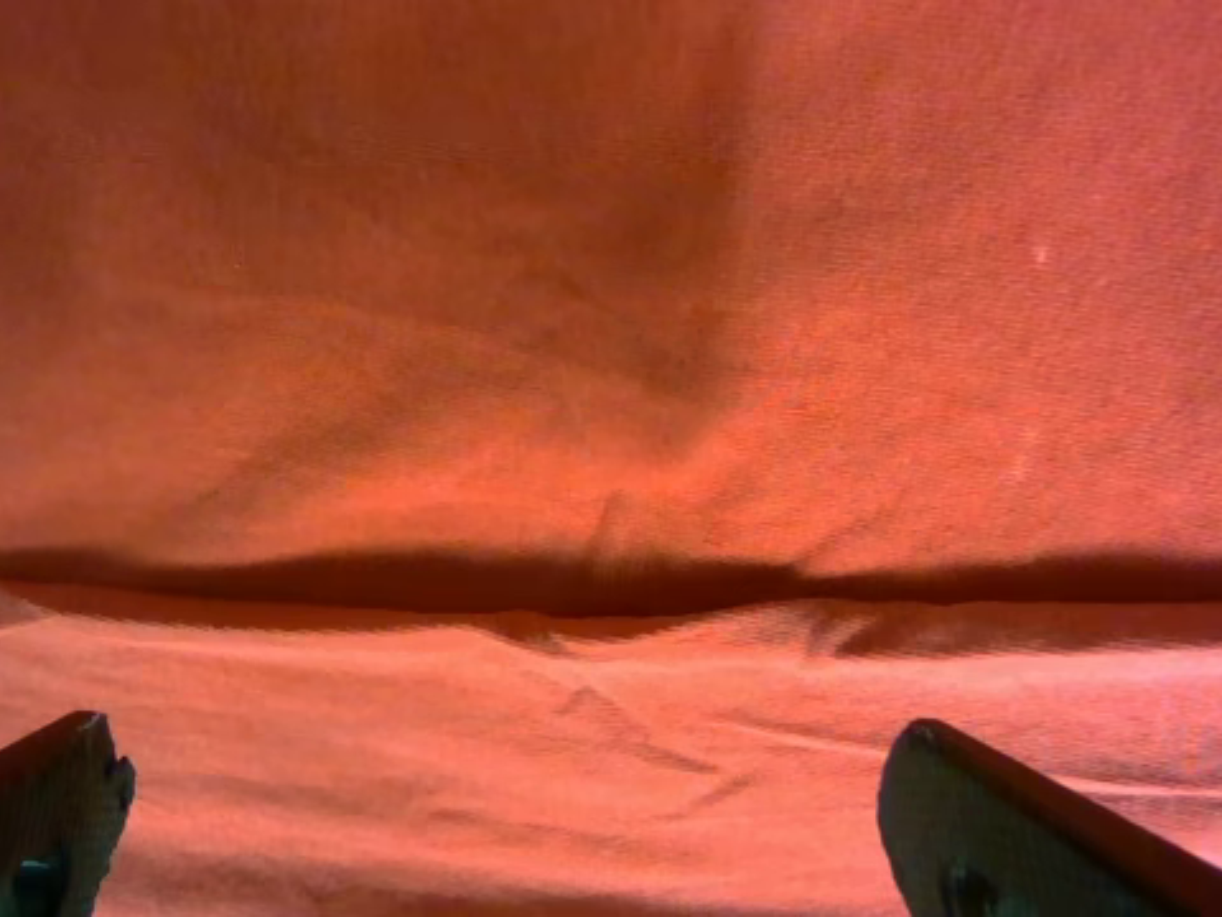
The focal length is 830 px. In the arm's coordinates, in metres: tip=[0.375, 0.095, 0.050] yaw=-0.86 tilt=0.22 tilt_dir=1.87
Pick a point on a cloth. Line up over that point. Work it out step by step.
Cloth: pixel (500, 309)
Where the gripper would land: (565, 552)
Gap right in the image ≈ -0.012 m
Gap up in the image ≈ 0.042 m
Image right, in the arm's axes = (cos(yaw), sin(yaw)) = (cos(-0.86), sin(-0.86)) = (0.652, -0.758)
Image up, in the arm's axes = (-sin(yaw), cos(yaw)) = (0.758, 0.652)
Move = gap right * image right + gap up * image up = -0.012 * (0.652, -0.758) + 0.042 * (0.758, 0.652) = (0.024, 0.036) m
New position = tip + move = (0.375, 0.095) + (0.024, 0.036) = (0.399, 0.131) m
Length of the move = sqrt(0.024^2 + 0.036^2) = 0.043 m
Lined up to begin with (within 0.02 m)? 0.043 >= 0.02, so no
